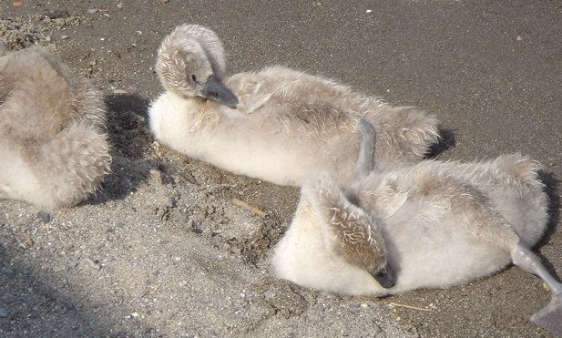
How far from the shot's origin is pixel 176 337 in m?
3.78

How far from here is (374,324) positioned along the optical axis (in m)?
4.08

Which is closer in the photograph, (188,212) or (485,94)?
(188,212)

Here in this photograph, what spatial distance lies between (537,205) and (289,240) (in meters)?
1.62

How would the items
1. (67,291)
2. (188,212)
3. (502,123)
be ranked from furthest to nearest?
(502,123)
(188,212)
(67,291)

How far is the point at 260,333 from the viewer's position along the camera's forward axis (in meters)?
3.91

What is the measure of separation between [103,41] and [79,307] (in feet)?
9.52

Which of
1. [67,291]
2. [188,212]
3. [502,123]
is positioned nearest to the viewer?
[67,291]

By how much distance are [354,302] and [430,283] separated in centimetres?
47

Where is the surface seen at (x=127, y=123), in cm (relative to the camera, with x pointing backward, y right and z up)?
(-537, -116, 34)

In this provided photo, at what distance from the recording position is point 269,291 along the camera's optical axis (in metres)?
4.16

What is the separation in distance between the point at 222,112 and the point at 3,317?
6.89 feet

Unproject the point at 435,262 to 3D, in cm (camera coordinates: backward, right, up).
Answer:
(-421, 90, -54)

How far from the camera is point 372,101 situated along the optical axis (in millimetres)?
5108

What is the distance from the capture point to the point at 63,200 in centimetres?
432

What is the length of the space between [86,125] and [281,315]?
1.71 m

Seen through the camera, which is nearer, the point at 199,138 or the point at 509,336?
the point at 509,336

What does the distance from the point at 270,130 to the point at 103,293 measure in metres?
1.63

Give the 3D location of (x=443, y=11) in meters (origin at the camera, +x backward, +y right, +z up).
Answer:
(-6.87, 1.54, 1.50)

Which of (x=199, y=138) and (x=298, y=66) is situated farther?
(x=298, y=66)

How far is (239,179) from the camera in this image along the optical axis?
16.8 ft

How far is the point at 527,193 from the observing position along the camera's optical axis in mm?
4575

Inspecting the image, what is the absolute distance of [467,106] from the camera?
581 cm
